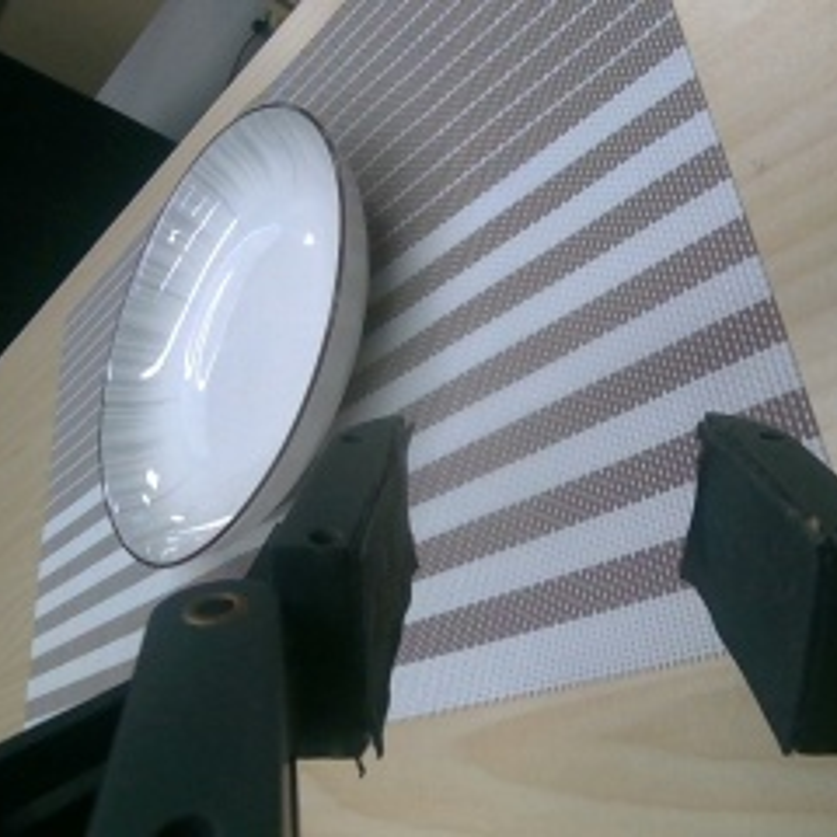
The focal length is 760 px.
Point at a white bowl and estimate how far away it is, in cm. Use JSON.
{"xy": [245, 298], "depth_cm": 33.5}
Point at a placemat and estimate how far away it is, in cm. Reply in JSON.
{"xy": [573, 322], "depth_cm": 20.6}
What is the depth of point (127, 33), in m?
1.63
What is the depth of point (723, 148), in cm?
18.5
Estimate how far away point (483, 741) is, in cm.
20.1
